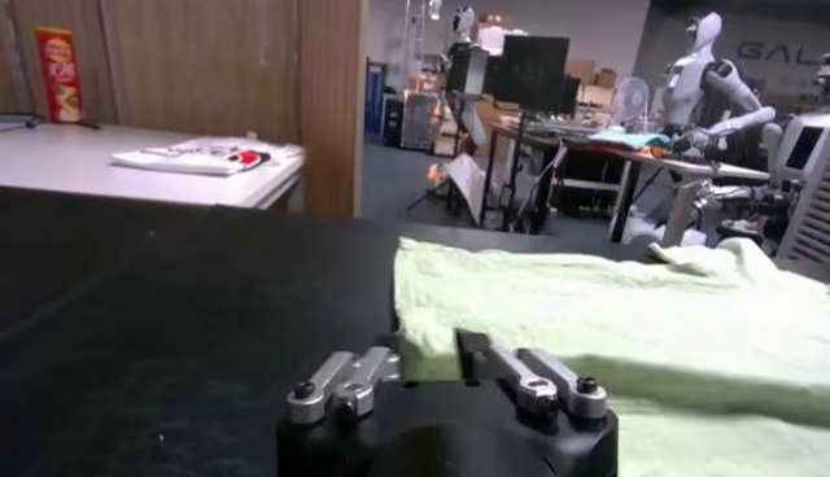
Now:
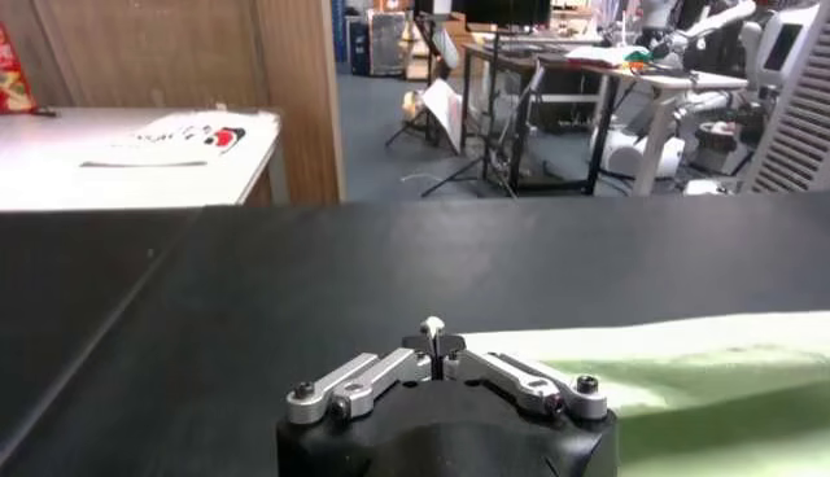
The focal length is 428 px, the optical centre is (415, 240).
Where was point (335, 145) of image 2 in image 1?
[355, 184]
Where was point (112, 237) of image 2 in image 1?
[118, 218]
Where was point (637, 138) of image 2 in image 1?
[656, 224]
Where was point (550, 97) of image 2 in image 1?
[571, 182]
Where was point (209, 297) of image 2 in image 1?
[199, 274]
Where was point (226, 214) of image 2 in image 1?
[235, 213]
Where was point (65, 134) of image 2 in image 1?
[103, 141]
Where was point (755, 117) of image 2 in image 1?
[778, 208]
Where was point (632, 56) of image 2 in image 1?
[653, 142]
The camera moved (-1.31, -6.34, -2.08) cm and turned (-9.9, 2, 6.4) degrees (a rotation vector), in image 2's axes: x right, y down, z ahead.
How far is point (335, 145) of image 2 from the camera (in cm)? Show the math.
In image 1: (355, 184)
Lens distortion: small
With the camera's turn undone = (355, 184) rotated by (9.9, -2, -6.4) degrees = (327, 114)
Disparity in y = 114 - 145 = -31 px
Pixels from centre = 114 - 240 = -126 px
Depth = (focal length * move down - pixels from centre * move ahead) / disparity = (428 * (-6.34) - (-126) * (-2.08)) / (-31) = (-2713.52 - 262.08) / (-31) = -2975.6 / (-31) = 96.0 cm
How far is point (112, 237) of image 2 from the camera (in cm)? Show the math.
In image 1: (118, 218)
Lens distortion: small
With the camera's turn undone = (118, 218) rotated by (9.9, -2, -6.4) degrees = (85, 177)
Disparity in y = 177 - 237 = -60 px
Pixels from centre = 177 - 240 = -63 px
Depth = (focal length * move down - pixels from centre * move ahead) / disparity = (428 * (-6.34) - (-63) * (-2.08)) / (-60) = (-2713.52 - 131.04) / (-60) = -2844.56 / (-60) = 47.4 cm
